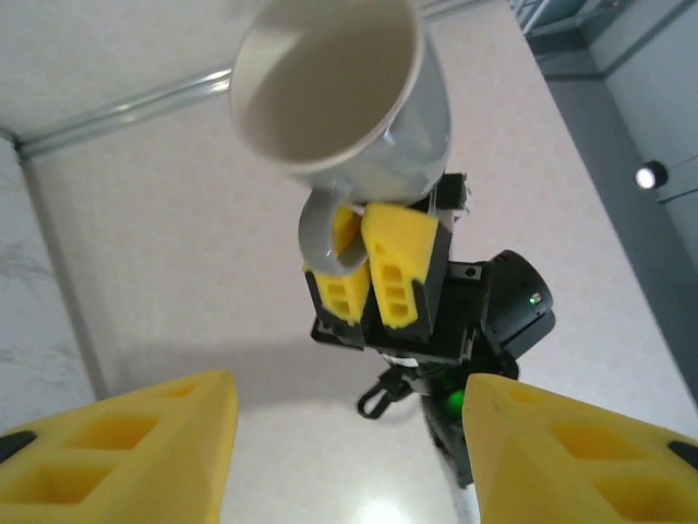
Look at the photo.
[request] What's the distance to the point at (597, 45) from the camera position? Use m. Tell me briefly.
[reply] Roughly 2.912 metres from the viewpoint.
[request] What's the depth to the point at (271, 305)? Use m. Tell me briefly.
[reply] It's 0.744 metres away.
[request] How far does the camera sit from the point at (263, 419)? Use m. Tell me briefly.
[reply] Depth: 0.719 metres.
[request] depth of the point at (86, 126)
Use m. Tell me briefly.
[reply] The camera is 0.747 metres from the point at (86, 126).
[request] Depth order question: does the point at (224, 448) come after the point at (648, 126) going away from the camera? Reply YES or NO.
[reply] NO
